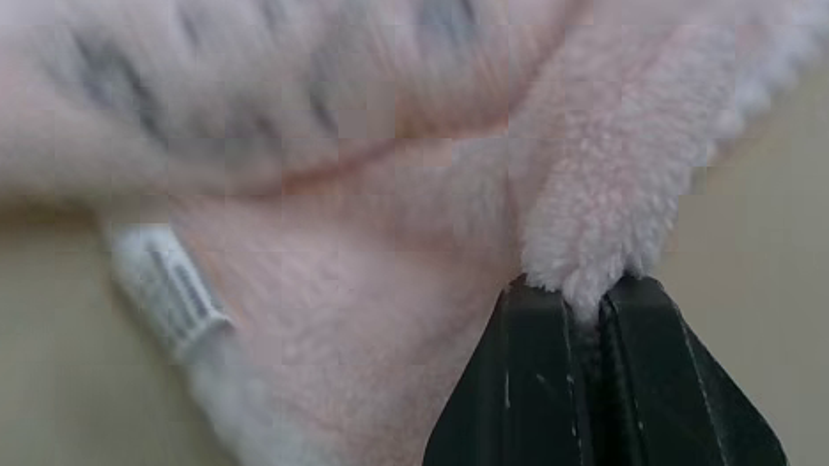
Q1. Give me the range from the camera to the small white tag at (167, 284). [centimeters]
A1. 10.9 centimeters.

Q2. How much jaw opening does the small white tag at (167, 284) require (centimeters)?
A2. The small white tag at (167, 284): about 1.2 centimeters.

